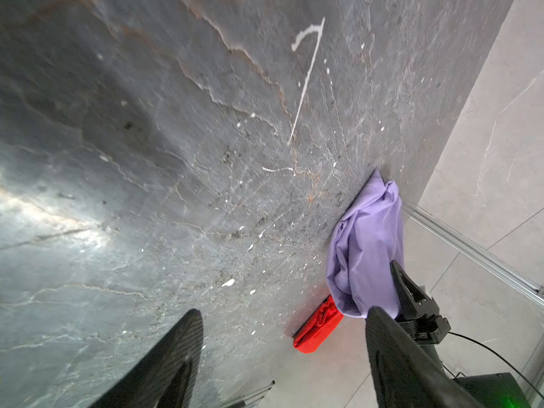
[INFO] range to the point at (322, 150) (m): 0.189
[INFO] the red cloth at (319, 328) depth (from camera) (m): 0.536
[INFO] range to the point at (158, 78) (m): 0.089
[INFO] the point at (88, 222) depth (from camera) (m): 0.103
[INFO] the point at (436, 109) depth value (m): 0.325
